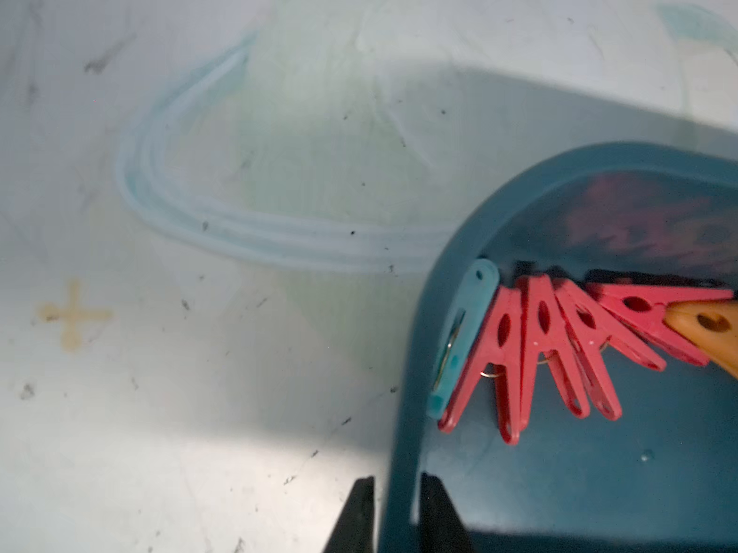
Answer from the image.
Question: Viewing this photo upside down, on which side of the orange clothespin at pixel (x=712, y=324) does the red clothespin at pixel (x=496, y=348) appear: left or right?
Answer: right

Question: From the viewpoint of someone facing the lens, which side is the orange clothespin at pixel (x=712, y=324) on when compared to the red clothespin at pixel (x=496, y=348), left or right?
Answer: left

